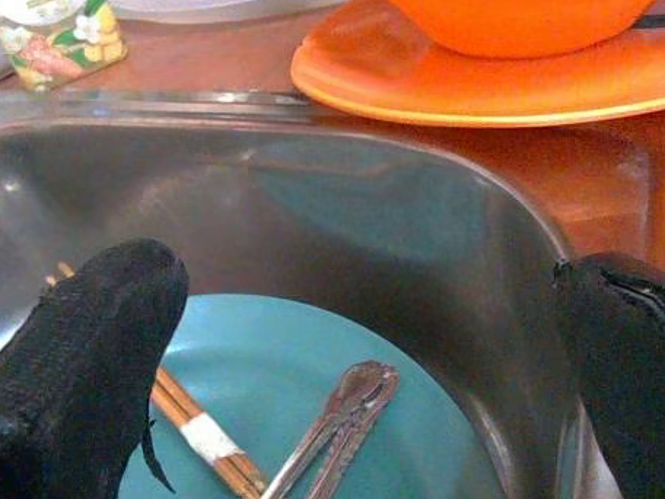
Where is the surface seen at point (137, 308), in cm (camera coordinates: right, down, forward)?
(-2.7, 0.8, 8.0)

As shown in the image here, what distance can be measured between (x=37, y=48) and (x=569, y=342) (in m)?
0.379

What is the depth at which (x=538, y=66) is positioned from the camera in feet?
0.782

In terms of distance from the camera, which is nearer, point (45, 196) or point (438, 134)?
point (438, 134)

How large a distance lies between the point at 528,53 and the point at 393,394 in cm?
15.0

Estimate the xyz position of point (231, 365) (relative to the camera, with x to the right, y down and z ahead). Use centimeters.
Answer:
(-4.9, 5.6, 28.4)

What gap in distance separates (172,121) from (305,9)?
0.155m

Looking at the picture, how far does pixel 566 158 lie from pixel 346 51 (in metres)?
0.119

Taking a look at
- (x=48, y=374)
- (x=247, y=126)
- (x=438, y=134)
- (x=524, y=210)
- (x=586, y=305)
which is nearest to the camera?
(x=48, y=374)

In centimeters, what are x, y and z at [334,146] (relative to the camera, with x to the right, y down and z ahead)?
(0.1, -4.4, 25.1)

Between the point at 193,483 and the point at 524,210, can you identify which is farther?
the point at 193,483

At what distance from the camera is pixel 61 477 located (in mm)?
62

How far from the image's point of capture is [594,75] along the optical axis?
22.6cm

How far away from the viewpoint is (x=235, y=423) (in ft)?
0.861

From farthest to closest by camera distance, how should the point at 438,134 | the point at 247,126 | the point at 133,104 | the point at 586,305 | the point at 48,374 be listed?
the point at 133,104
the point at 247,126
the point at 438,134
the point at 586,305
the point at 48,374

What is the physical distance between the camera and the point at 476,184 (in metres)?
0.209

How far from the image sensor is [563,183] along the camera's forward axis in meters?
0.195

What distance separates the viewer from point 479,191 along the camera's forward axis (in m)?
0.208

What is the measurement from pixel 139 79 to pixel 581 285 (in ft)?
1.093

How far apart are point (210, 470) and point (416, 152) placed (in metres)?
0.157

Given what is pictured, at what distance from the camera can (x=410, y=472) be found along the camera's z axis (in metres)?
0.222

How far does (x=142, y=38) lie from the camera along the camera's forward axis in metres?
0.423

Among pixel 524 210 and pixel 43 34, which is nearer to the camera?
pixel 524 210
